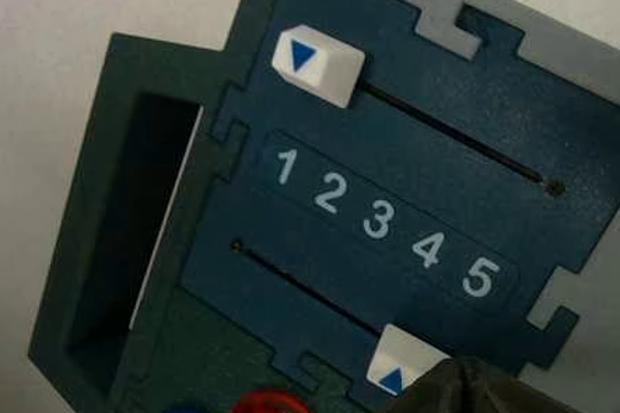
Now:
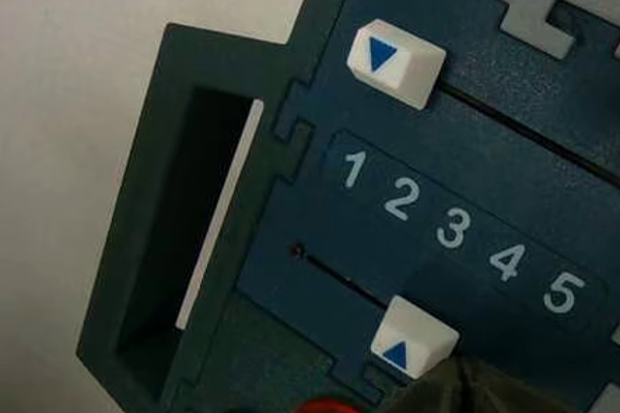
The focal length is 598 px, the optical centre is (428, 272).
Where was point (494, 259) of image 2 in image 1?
[417, 247]
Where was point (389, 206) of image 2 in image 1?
[319, 200]
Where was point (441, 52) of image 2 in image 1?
[360, 54]
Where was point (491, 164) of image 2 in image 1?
[411, 158]
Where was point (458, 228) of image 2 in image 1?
[382, 219]
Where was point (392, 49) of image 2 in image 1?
[312, 51]
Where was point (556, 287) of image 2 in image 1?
[474, 272]
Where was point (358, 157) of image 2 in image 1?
[290, 155]
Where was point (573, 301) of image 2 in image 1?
[489, 285]
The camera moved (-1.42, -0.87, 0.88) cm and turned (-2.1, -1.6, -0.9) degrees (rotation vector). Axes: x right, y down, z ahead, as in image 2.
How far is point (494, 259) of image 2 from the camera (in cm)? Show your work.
Match in image 1: (417, 247)
Lens distortion: small
With the camera's turn undone = (417, 247) rotated by (2.1, 1.6, 0.9) degrees = (434, 225)
Parallax in x = 434 - 494 = -60 px
Pixels from centre = 434 - 428 = 6 px
Depth = (focal length * move right - pixels from centre * move ahead) / parallax = (598 * (-1.42) - 6 * 0.88) / (-60) = (-849.16 - 5.28) / (-60) = -854.44 / (-60) = 14.2 cm
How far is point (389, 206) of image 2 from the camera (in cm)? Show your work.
Match in image 1: (319, 200)
Lens distortion: small
With the camera's turn undone = (319, 200) rotated by (2.1, 1.6, 0.9) degrees = (337, 176)
Parallax in x = 337 - 389 = -52 px
Pixels from centre = 337 - 428 = -91 px
Depth = (focal length * move right - pixels from centre * move ahead) / parallax = (598 * (-1.42) - (-91) * 0.88) / (-52) = (-849.16 - (-80.08)) / (-52) = -769.08 / (-52) = 14.8 cm
